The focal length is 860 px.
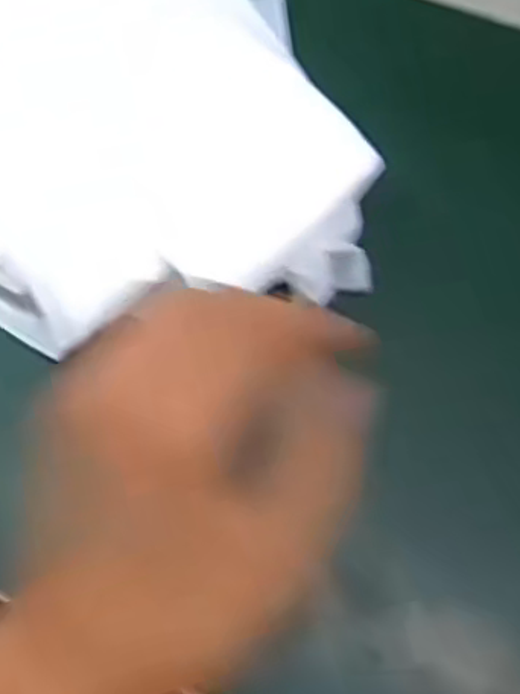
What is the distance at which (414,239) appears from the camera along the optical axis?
2.085ft

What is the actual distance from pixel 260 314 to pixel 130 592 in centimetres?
9.1

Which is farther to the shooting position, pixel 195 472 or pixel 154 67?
pixel 154 67

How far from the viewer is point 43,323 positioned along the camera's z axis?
0.383 meters

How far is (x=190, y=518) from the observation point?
0.847ft

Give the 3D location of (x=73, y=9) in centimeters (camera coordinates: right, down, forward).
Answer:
(-10.2, -18.5, 44.2)

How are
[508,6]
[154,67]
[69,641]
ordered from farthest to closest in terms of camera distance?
[508,6], [154,67], [69,641]

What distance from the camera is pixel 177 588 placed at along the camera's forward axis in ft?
0.844

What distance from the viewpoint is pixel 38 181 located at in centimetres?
42.0

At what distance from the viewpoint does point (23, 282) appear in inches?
15.15

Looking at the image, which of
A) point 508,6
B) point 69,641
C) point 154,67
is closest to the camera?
point 69,641

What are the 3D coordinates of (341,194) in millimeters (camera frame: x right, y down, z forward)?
(38, -74, 413)

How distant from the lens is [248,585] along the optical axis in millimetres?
260

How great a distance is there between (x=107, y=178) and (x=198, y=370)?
0.196 metres

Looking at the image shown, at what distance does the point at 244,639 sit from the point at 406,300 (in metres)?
0.437

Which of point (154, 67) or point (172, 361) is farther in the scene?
point (154, 67)

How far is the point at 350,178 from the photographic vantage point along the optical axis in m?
0.415

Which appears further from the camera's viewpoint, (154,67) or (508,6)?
(508,6)

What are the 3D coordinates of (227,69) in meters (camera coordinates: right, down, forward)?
(-0.016, -0.149, 0.448)

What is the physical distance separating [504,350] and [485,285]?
4.6cm

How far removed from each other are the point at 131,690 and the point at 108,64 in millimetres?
309

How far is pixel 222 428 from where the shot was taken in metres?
0.263

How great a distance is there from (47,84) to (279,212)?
0.468 ft
